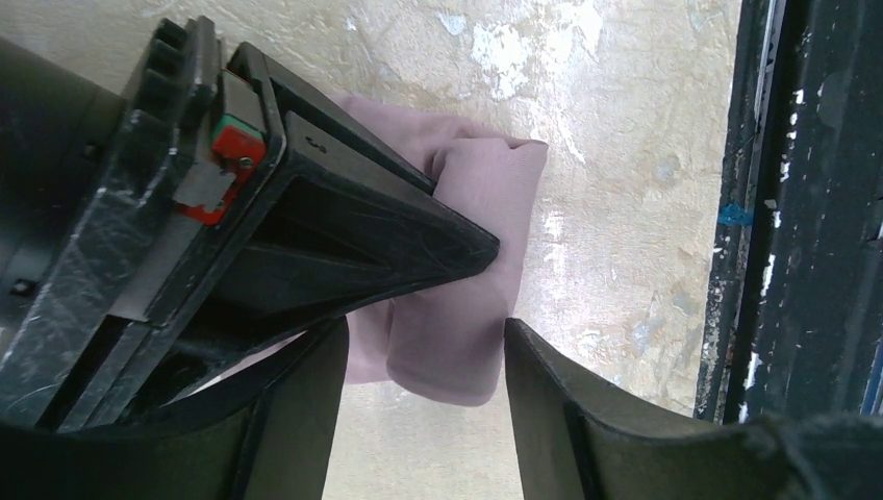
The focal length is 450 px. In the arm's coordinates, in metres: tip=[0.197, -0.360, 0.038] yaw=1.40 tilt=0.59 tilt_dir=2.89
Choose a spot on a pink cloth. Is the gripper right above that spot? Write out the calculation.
Pink cloth: pixel (427, 333)
Going straight down, the gripper lands at: (424, 321)
Gap right in the picture ≈ 0.001 m
Gap up in the picture ≈ -0.004 m
Picture right, in the arm's axes = (cos(yaw), sin(yaw)) = (cos(1.40), sin(1.40)) = (0.170, 0.985)
Picture up, in the arm's axes = (-sin(yaw), cos(yaw)) = (-0.985, 0.170)
Move = gap right * picture right + gap up * picture up = 0.001 * (0.170, 0.985) + (-0.004) * (-0.985, 0.170) = (0.004, 0.000) m
Goal = tip + move = (0.197, -0.360) + (0.004, 0.000) = (0.201, -0.360) m
Distance to move = sqrt(0.004^2 + 0.000^2) = 0.004 m
Lined up (within 0.02 m)? 0.004 < 0.02, so yes
